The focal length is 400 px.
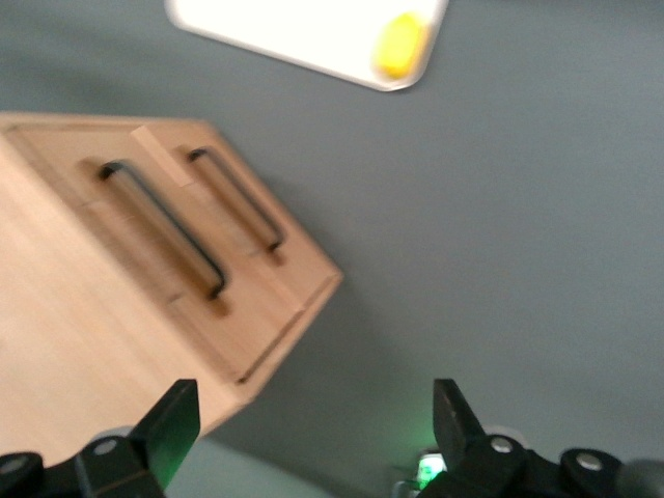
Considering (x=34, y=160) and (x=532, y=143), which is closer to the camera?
(x=34, y=160)

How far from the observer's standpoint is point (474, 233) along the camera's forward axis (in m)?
0.584

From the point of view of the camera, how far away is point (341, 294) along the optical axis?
673 mm

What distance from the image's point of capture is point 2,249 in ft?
1.194

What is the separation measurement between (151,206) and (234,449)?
656 millimetres

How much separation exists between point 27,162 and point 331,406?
0.610 m

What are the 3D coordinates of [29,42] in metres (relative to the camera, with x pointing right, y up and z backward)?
(-0.533, 0.361, -0.689)

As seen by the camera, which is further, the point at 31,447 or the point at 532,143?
the point at 532,143

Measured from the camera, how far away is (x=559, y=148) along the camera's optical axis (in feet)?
1.708

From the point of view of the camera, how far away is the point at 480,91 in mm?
524

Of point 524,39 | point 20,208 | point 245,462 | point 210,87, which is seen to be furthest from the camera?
point 245,462

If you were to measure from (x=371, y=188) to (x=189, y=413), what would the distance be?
506 mm

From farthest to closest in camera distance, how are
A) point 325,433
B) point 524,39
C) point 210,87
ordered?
point 325,433
point 210,87
point 524,39

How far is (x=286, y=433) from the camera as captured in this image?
0.803 m

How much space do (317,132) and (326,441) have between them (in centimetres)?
58.2

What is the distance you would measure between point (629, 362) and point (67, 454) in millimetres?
736

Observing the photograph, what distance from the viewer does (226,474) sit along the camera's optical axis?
89.0cm

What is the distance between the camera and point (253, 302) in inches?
17.61

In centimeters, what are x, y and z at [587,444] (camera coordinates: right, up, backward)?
(40.3, -31.3, -63.5)

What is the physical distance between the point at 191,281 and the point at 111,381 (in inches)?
4.67

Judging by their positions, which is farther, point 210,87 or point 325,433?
point 325,433

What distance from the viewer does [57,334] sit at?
1.238ft

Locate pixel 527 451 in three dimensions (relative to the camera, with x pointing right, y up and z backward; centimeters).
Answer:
(4.6, -4.9, -9.5)
